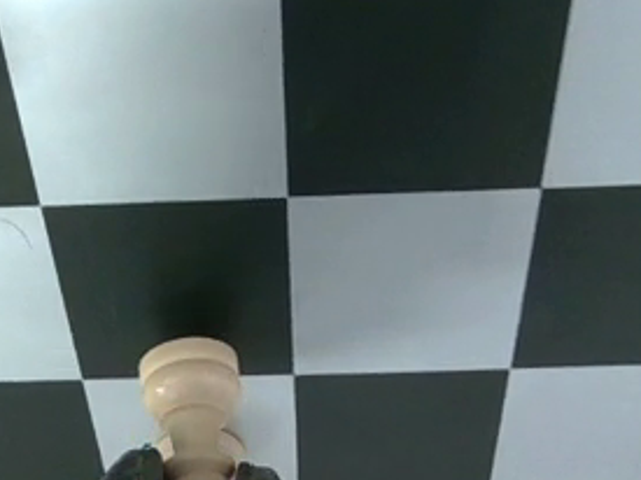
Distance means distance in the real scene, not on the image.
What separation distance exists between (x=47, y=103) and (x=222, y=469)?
2.19 inches

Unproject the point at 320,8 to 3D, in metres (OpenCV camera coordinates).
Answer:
(0.000, -0.028, 0.127)

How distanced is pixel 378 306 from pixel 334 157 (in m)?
0.03

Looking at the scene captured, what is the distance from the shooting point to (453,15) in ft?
0.42

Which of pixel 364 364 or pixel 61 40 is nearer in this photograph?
pixel 61 40

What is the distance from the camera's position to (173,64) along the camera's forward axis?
0.13m

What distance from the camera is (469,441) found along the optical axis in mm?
177

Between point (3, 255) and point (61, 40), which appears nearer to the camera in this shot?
point (61, 40)

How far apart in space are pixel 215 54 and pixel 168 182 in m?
0.02

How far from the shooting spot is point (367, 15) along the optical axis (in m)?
0.13

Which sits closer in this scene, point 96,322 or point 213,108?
point 213,108

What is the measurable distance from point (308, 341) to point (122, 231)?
0.04 metres

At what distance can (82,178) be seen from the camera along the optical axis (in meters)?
0.14

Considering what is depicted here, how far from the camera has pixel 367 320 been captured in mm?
159

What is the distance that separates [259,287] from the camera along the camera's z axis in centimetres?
15.4

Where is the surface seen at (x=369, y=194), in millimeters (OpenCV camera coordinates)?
(7, -6, 144)

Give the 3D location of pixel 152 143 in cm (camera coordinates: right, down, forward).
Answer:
(-2.3, -1.3, 13.8)

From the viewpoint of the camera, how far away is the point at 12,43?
128 mm

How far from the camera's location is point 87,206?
143 millimetres

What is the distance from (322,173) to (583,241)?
4.0 cm
